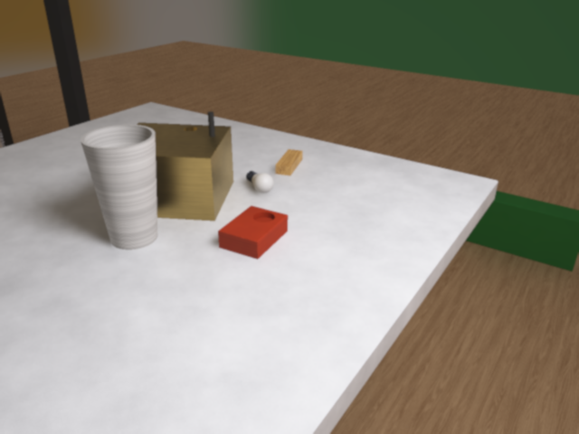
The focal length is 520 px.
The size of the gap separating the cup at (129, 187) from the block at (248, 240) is 2.7 in.
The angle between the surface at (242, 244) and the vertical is 0 degrees.
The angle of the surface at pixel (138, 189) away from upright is 5 degrees.
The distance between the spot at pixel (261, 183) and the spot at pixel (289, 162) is 3.4 in.
